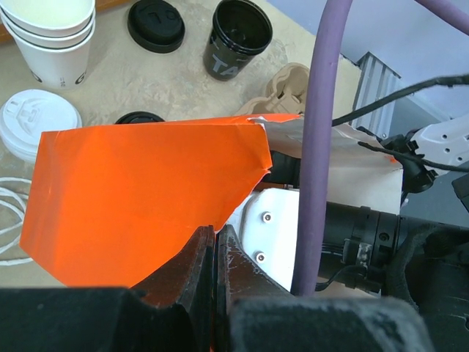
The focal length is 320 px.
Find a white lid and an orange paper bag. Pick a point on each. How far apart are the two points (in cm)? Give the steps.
White lid: at (35, 113), depth ≈ 37.5 cm
Orange paper bag: at (136, 182), depth ≈ 19.0 cm
Gap across the image ≈ 19.7 cm
Depth gap = 37.5 - 19.0 = 18.5 cm
Straight-line distance = √(gap across the image² + depth gap²) = √(19.7² + 18.5²) = 27.0 cm
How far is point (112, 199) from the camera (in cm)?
20.0
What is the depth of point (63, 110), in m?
0.392
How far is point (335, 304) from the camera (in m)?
0.033
